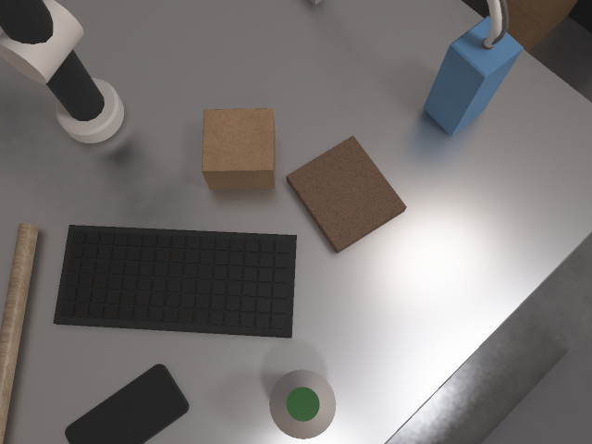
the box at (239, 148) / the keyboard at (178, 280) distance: 7.2 inches.
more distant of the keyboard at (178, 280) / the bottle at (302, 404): The keyboard.
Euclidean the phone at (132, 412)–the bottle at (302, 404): 10.7 inches.
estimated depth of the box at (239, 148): 29.1 inches.
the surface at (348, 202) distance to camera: 30.2 inches.
